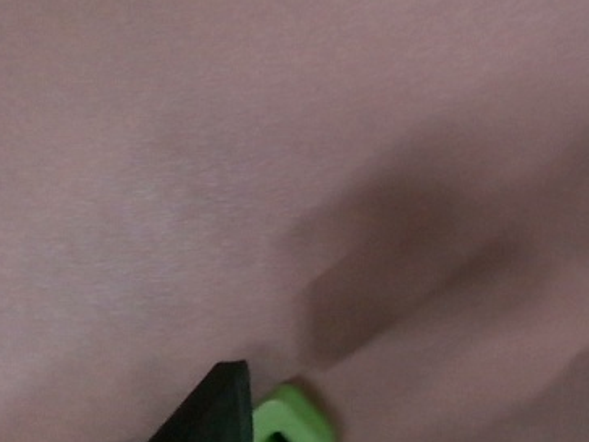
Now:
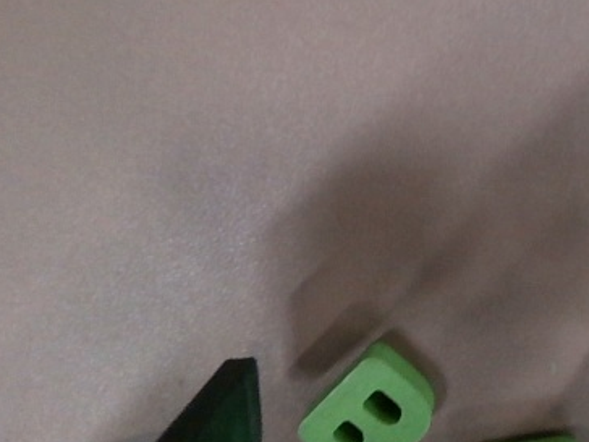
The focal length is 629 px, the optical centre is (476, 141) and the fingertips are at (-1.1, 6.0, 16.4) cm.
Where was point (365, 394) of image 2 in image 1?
[265, 434]
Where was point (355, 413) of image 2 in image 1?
out of view
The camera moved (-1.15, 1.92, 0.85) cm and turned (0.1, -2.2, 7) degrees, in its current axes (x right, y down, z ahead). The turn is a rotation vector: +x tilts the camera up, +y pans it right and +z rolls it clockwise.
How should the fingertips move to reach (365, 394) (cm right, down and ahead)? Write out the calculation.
Match in image 1: (265, 434)
Lens distortion: small
Without the rotation = (265, 434) rotated by (-0.1, 2.2, -7) degrees = (328, 454)
Disparity in y = 454 - 394 = 60 px
Pixels from centre = 454 - 141 = 313 px
Depth = (focal length * move down - pixels from centre * move ahead) / disparity = (629 * 1.92 - 313 * 0.85) / 60 = (1207.68 - 266.05) / 60 = 941.63 / 60 = 15.7 cm
Right of the camera = (x - centre x) * depth / focal length = (365 - 476) * 15.7 / 629 = -2.8 cm
Down from the camera = (y - centre y) * depth / focal length = (394 - 141) * 15.7 / 629 = 6.3 cm
Offset = (right, down, depth) - fingertips = (-2.8, 6.3, 15.7) - (-1.1, 6.0, 16.4) = (-1.7, 0.3, -0.7) cm
Would closing now pinch that exact spot? yes
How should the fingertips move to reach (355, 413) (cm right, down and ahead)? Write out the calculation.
Match in image 1: out of view, so can't triangulate
Estimated depth ≈ 15.8 cm
Right of the camera = (x - centre x) * depth / focal length = (355 - 476) * 15.8 / 629 = -3.0 cm
Down from the camera = (y - centre y) * depth / focal length = (413 - 141) * 15.8 / 629 = 6.8 cm
Offset = (right, down, depth) - fingertips = (-3.0, 6.8, 15.8) - (-1.1, 6.0, 16.4) = (-1.9, 0.8, -0.6) cm
Would closing now pinch that exact spot? maybe
